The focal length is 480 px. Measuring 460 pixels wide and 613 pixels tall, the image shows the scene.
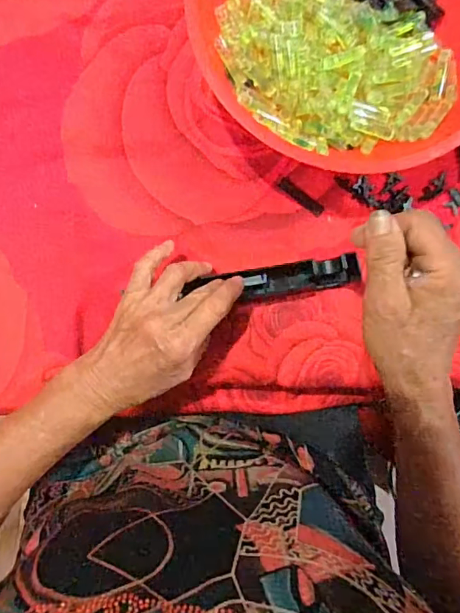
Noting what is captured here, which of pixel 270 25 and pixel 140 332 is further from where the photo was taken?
pixel 270 25

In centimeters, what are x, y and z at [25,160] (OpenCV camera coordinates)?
(-17.6, -12.5, 40.2)

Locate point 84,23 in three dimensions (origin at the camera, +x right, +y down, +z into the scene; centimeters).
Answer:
(-12.9, -24.9, 42.0)

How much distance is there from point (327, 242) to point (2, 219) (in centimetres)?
28.2

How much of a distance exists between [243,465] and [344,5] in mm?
382

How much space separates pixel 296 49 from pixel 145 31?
13.5cm

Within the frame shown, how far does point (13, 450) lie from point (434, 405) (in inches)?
11.09

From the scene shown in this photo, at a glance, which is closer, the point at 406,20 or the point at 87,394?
the point at 87,394

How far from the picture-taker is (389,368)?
29.0cm

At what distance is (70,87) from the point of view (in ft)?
1.349

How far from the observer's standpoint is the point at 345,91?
0.402 meters

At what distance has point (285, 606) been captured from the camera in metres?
0.230

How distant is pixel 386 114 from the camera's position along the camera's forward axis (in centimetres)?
40.6

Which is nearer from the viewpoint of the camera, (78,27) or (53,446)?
(53,446)

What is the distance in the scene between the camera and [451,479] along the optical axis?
30.6 cm

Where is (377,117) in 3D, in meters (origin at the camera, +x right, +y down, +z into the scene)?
(0.120, -0.155, 0.407)

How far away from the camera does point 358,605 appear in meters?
0.235

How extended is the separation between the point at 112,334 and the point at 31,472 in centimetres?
11.4

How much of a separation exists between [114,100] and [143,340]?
0.221 meters

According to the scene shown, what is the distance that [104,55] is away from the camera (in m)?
0.418

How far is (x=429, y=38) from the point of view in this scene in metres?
0.408
